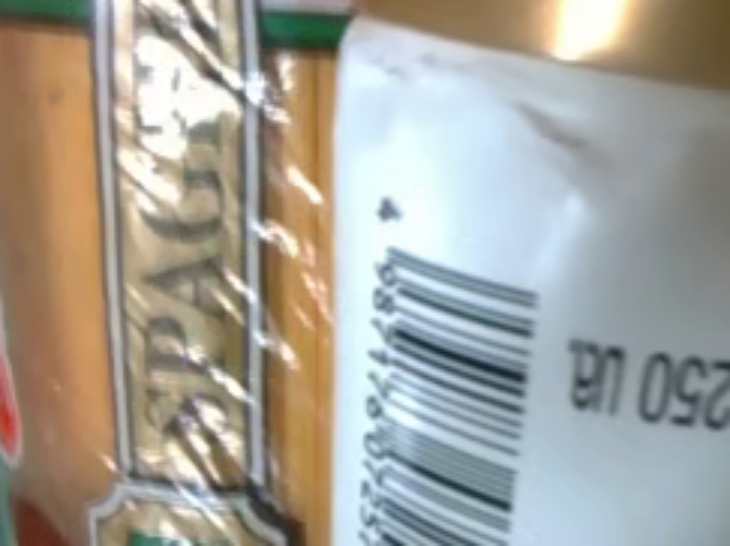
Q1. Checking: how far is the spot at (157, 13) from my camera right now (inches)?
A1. 3.8 inches.

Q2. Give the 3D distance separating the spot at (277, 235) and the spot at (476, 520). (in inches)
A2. 1.6 inches.

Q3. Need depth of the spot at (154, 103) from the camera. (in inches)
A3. 3.9 inches.

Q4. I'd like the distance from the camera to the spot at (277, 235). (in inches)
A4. 3.8 inches.

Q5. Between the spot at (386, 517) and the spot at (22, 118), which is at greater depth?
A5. The spot at (22, 118).

